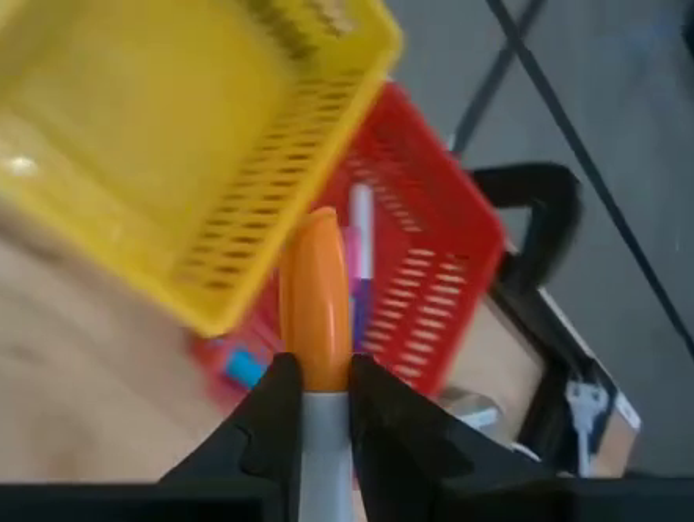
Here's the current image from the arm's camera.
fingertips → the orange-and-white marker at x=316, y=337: 0.013 meters
